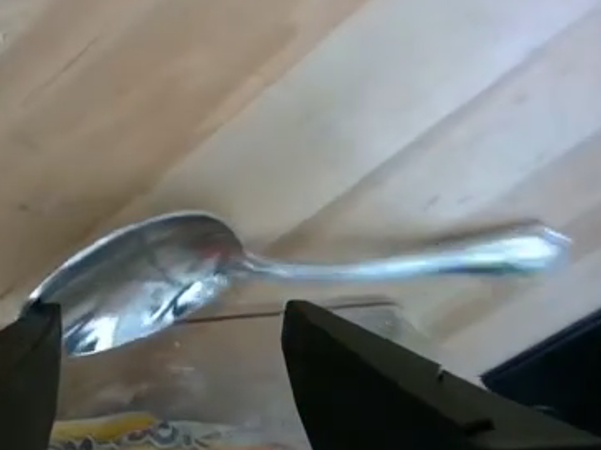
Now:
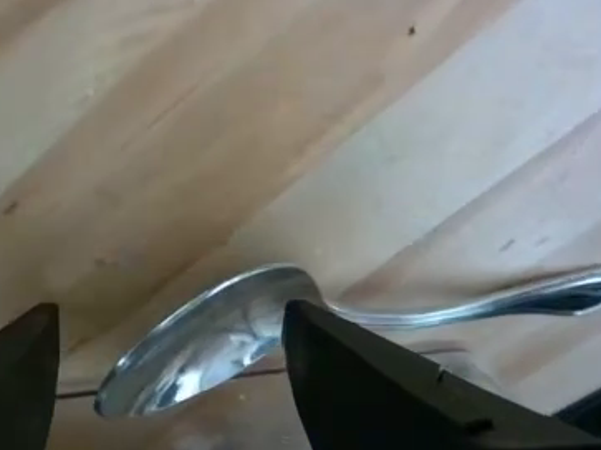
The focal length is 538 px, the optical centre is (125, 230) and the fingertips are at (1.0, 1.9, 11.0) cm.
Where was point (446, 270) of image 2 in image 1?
[372, 224]
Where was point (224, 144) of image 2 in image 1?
[140, 91]
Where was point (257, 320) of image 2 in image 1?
[171, 268]
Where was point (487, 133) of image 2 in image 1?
[402, 89]
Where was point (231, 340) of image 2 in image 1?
[145, 287]
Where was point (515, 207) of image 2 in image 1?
[436, 165]
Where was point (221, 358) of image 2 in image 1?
[136, 304]
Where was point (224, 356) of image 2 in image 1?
[139, 302]
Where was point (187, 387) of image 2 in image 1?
[104, 334]
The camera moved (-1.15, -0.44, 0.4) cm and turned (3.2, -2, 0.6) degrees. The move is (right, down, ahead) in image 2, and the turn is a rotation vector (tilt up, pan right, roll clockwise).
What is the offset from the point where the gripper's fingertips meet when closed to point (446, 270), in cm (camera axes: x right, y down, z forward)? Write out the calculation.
Match in image 1: (372, 224)
Lens distortion: small
Without the rotation = (372, 224) rotated by (-3.2, 2, -0.6) degrees = (395, 251)
Disparity in x = 395 - 446 = -51 px
Pixels from centre = 395 - 125 = 270 px
Depth = (focal length · move right - pixels from centre · move ahead) / disparity = (538 · (-1.15) - 270 · 0.4) / (-51) = (-618.7 - 108) / (-51) = -726.7 / (-51) = 14.2 cm
Right of the camera = (x - centre x) · depth / focal length = (446 - 125) · 14.2 / 538 = 8.5 cm
Down from the camera = (y - centre y) · depth / focal length = (270 - 230) · 14.2 / 538 = 1.1 cm
From the fingertips = (right, down, depth) - fingertips = (8.5, 1.1, 14.2) - (1.0, 1.9, 11.0) = (7.5, -0.8, 3.2) cm
If I closed now, would that point be between the fingertips? no
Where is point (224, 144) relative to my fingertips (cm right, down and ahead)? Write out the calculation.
Match in image 1: (140, 91)
Lens distortion: small
Without the rotation = (140, 91) rotated by (-3.2, 2, -0.6) degrees = (157, 122)
Disparity in x = 157 - 224 = -67 px
Pixels from centre = 157 - 125 = 32 px
Depth = (focal length · move right - pixels from centre · move ahead) / disparity = (538 · (-1.15) - 32 · 0.4) / (-67) = (-618.7 - 12.8) / (-67) = -631.5 / (-67) = 9.4 cm
Right of the camera = (x - centre x) · depth / focal length = (224 - 125) · 9.4 / 538 = 1.7 cm
Down from the camera = (y - centre y) · depth / focal length = (144 - 230) · 9.4 / 538 = -1.5 cm
From the fingertips = (right, down, depth) - fingertips = (1.7, -1.5, 9.4) - (1.0, 1.9, 11.0) = (0.7, -3.4, -1.6) cm
If I closed now, would that point be between the fingertips? no
